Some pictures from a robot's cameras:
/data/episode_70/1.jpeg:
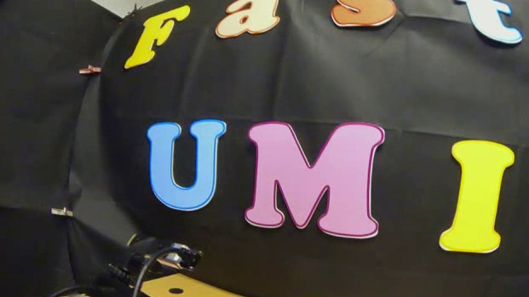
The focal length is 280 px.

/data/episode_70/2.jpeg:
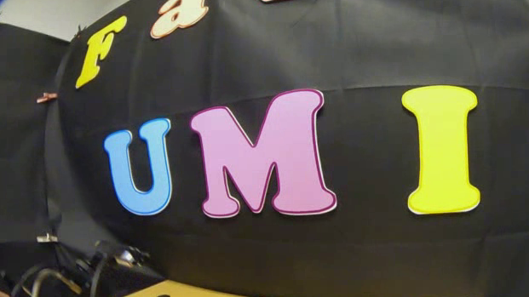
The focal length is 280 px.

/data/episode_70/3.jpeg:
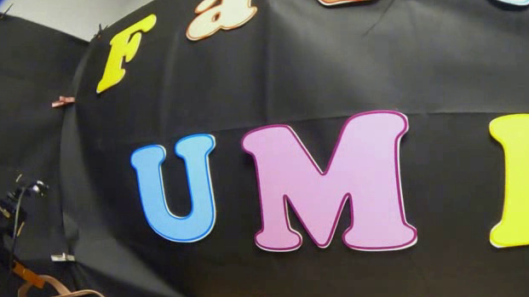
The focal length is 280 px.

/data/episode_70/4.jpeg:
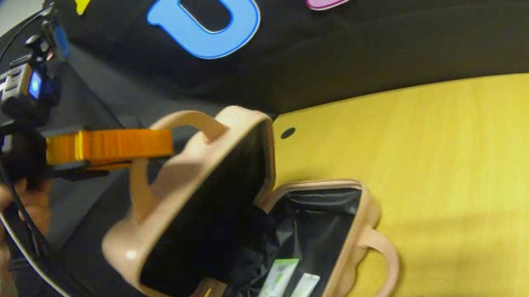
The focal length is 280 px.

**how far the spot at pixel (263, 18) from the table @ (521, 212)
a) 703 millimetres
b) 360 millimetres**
a)

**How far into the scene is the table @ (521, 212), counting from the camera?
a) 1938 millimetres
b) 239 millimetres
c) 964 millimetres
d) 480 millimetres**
b)

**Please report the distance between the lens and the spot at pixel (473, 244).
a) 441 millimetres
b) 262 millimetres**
b)

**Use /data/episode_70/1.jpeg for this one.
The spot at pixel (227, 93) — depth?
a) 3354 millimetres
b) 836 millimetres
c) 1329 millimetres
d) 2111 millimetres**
b)

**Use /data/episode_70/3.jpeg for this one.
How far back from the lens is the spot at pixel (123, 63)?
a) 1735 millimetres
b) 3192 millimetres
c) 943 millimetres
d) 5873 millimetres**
c)

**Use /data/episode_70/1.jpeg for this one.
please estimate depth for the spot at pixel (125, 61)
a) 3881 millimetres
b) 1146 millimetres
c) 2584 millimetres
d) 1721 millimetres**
b)

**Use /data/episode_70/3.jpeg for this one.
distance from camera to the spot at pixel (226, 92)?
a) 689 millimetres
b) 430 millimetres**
a)

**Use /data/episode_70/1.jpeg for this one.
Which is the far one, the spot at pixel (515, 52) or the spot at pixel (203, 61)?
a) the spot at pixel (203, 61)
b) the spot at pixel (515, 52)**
a)

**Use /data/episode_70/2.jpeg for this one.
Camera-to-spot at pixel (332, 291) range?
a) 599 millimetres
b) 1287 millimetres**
a)

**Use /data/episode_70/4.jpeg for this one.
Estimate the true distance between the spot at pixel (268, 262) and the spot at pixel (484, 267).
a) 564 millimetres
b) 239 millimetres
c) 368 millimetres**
c)

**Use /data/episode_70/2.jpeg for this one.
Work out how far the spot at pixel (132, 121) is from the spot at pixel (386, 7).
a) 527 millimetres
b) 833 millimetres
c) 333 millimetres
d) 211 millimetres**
b)

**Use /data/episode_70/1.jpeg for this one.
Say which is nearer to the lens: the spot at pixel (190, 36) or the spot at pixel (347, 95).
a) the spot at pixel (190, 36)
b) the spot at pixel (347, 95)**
b)

